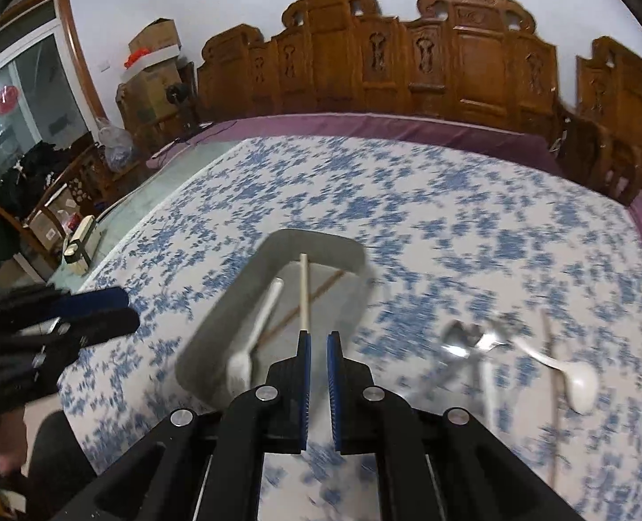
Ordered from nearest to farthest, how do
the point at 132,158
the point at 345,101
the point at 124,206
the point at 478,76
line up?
the point at 124,206 → the point at 478,76 → the point at 345,101 → the point at 132,158

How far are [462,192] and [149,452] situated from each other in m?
0.483

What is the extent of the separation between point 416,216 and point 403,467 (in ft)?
1.213

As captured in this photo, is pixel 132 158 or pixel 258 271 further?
pixel 132 158

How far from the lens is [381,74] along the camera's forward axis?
1011mm

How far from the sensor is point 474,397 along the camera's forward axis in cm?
19.5

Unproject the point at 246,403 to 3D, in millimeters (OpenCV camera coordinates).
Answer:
(-22, 43, 71)

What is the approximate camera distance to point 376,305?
0.940 feet

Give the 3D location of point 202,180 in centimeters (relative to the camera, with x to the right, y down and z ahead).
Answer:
(-29.5, -20.5, 61.9)

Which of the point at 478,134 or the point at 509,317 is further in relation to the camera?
the point at 478,134

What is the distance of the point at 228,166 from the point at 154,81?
150.9 centimetres

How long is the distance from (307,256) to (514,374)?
0.272m

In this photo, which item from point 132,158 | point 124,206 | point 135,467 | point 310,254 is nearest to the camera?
point 135,467

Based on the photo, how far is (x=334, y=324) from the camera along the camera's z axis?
0.277 meters

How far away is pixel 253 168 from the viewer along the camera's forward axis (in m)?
0.599

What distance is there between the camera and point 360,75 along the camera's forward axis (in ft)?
3.473

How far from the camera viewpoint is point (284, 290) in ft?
1.053

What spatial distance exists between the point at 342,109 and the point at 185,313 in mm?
1222

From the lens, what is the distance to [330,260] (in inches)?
12.82

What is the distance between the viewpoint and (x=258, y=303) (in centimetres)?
31.4

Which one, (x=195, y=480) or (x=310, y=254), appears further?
(x=310, y=254)

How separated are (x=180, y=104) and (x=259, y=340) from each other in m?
1.830

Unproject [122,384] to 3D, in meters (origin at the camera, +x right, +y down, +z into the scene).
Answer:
(-0.259, 0.158, 0.257)
